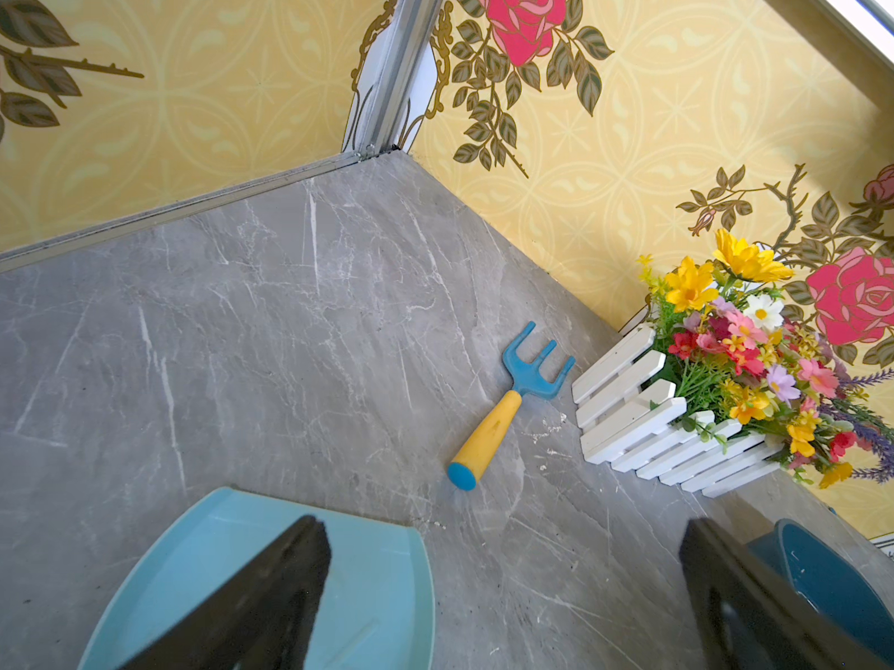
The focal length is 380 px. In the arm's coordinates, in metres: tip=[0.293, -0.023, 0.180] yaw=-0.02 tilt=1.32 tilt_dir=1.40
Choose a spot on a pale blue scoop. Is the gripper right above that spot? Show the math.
Pale blue scoop: at (366, 582)
Going straight down, the gripper lands at: (335, 645)
Gap right in the picture: about 0.009 m
Gap up in the picture: about 0.028 m
Picture right, in the arm's axes = (cos(yaw), sin(yaw)) = (cos(-0.02), sin(-0.02)) = (1.000, -0.020)
Picture up, in the arm's axes = (-sin(yaw), cos(yaw)) = (0.020, 1.000)
Move = gap right * picture right + gap up * picture up = 0.009 * (1.000, -0.020) + 0.028 * (0.020, 1.000) = (0.010, 0.028) m
New position = tip + move = (0.293, -0.023) + (0.010, 0.028) = (0.303, 0.005) m
Distance to move = sqrt(0.010^2 + 0.028^2) = 0.030 m
Lined up (within 0.02 m)? 0.030 >= 0.02, so no
